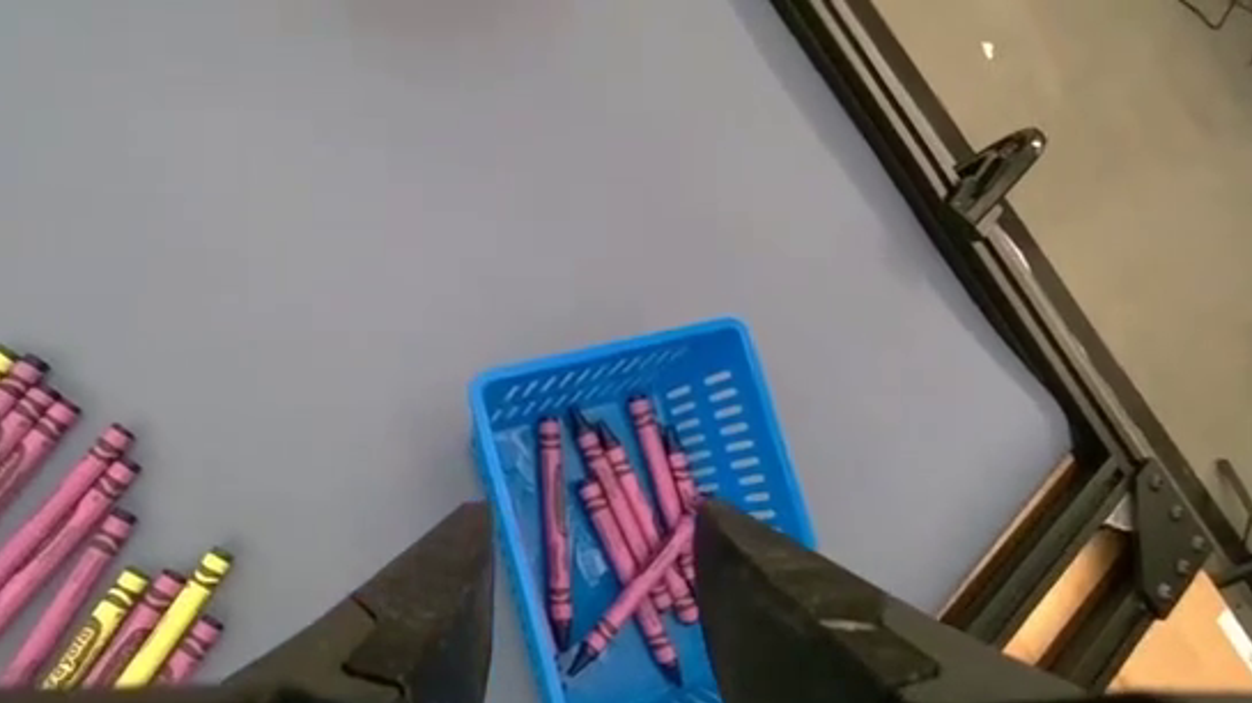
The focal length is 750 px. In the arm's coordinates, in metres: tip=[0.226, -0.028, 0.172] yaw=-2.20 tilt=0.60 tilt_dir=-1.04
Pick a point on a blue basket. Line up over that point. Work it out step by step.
Blue basket: pixel (600, 375)
Where the gripper would land: (430, 544)
Gap right in the image ~ 0.058 m
Gap up in the image ~ 0.062 m
Image right, in the arm's axes = (cos(yaw), sin(yaw)) = (cos(-2.20), sin(-2.20)) = (-0.589, -0.808)
Image up, in the arm's axes = (-sin(yaw), cos(yaw)) = (0.808, -0.589)
Move = gap right * image right + gap up * image up = 0.058 * (-0.589, -0.808) + 0.062 * (0.808, -0.589) = (0.016, -0.083) m
Target = tip + move = (0.226, -0.028) + (0.016, -0.083) = (0.242, -0.111) m
Distance to move = sqrt(0.016**2 + (-0.083)**2) = 0.085 m
Lined up before the move (within 0.02 m)? 0.085 >= 0.02, so no
